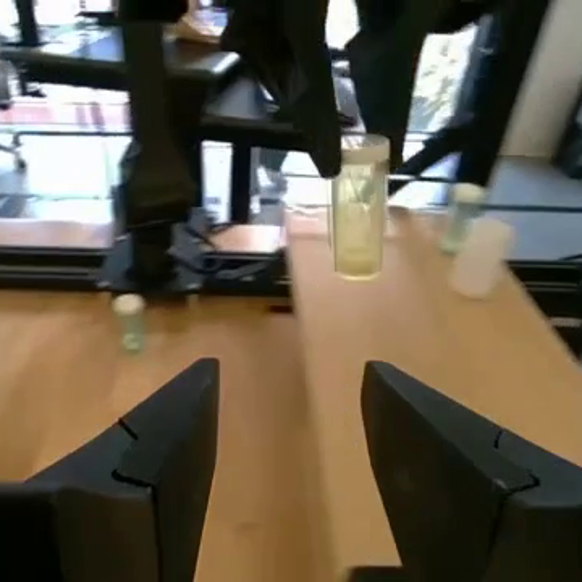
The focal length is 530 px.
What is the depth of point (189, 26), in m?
1.11
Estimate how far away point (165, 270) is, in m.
0.65
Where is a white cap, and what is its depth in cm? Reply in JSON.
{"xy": [364, 147], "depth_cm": 21.8}
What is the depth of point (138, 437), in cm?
7.0
